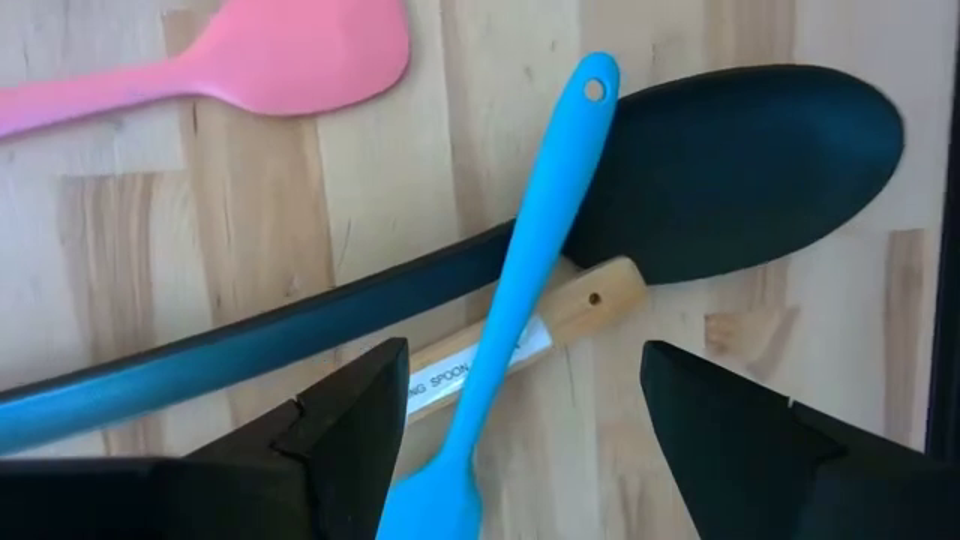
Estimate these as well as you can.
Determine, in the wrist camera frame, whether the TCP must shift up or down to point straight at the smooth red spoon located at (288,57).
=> up
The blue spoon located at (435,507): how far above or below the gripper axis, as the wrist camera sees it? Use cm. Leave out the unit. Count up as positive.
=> -8.6
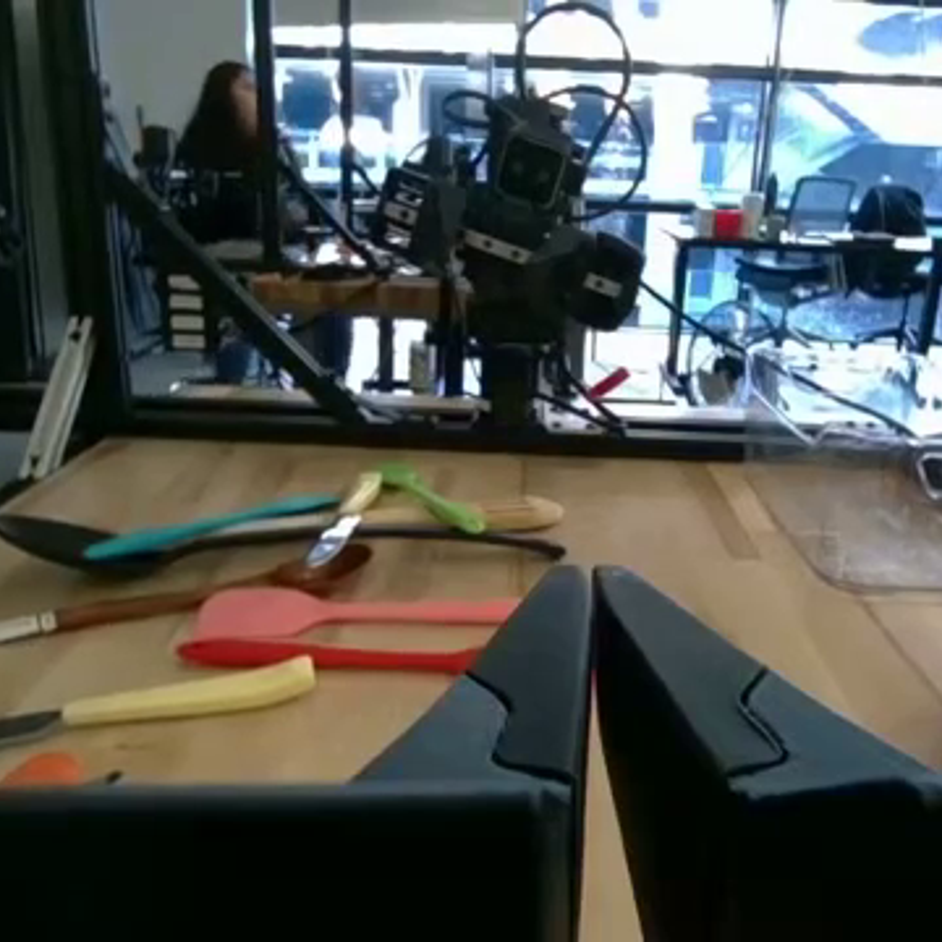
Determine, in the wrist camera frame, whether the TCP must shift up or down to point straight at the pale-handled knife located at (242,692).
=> down
